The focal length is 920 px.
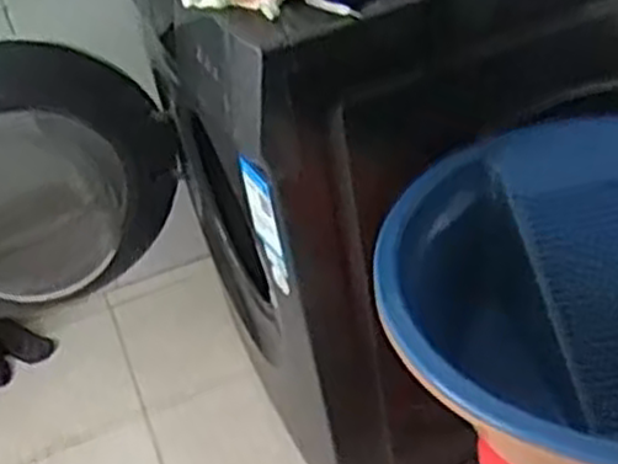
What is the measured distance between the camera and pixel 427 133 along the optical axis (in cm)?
108.5

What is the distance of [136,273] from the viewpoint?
6.212ft

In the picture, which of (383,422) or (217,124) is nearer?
(217,124)

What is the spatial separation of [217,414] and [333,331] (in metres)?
0.664

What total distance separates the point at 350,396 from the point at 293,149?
0.382 m

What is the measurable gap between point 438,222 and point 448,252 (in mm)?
34

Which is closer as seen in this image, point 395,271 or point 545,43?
point 395,271

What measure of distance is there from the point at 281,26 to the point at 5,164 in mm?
650

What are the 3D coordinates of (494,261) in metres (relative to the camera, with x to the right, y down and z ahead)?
(0.197, 0.032, 0.968)

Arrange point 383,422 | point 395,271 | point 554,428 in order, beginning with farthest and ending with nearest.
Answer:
point 383,422, point 395,271, point 554,428

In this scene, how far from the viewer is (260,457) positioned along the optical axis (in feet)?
5.414

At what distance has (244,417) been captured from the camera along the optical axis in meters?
1.727

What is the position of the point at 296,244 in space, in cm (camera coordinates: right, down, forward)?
(-1.3, 1.6, 104.9)

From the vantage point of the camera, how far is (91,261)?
1550mm

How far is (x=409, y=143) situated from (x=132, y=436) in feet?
2.781

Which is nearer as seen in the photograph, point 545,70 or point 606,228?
point 606,228

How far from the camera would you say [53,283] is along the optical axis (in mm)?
1525

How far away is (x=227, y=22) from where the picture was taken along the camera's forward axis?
2.989ft

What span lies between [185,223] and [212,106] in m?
0.836

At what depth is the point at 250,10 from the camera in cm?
92.9

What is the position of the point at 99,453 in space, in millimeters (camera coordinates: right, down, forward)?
(-372, 397, 1646)

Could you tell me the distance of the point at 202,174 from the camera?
1.477m

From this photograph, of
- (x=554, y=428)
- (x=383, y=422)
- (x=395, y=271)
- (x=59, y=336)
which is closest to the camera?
(x=554, y=428)
